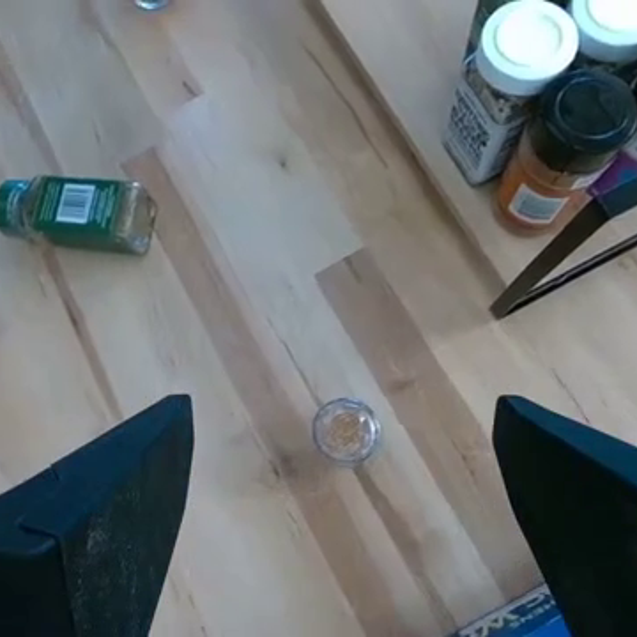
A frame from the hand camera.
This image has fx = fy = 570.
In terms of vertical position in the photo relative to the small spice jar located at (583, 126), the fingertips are further down.
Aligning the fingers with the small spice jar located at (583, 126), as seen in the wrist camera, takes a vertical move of 48mm up.
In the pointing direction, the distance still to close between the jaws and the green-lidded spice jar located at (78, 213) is 305mm.
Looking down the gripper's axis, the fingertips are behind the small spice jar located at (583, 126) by 180mm.
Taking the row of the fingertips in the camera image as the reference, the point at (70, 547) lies below it.
